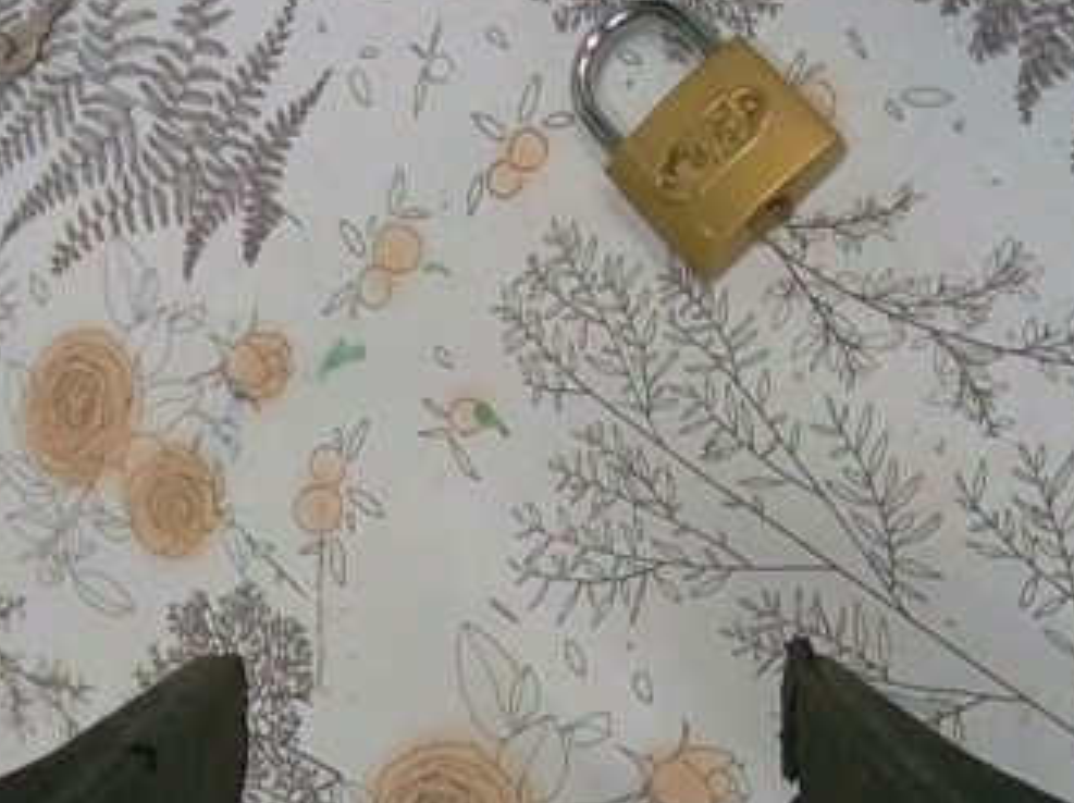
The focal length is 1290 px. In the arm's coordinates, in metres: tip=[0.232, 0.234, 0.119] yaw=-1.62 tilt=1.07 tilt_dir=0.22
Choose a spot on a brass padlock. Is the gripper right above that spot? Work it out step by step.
Brass padlock: at (736, 145)
Where the gripper would land: (761, 687)
Offset right in the picture ≈ 0.003 m
Offset up in the picture ≈ 0.101 m
Picture right, in the arm's axes = (cos(yaw), sin(yaw)) = (cos(-1.62), sin(-1.62)) = (-0.049, -0.999)
Picture up, in the arm's axes = (-sin(yaw), cos(yaw)) = (0.999, -0.049)
Move = offset right × picture right + offset up × picture up = 0.003 × (-0.049, -0.999) + 0.101 × (0.999, -0.049) = (0.101, -0.008) m
Target = tip + move = (0.232, 0.234) + (0.101, -0.008) = (0.333, 0.226) m
Distance to move = √(0.101² + (-0.008)²) = 0.101 m
Lined up (within 0.02 m)? 0.101 ≥ 0.02, so no
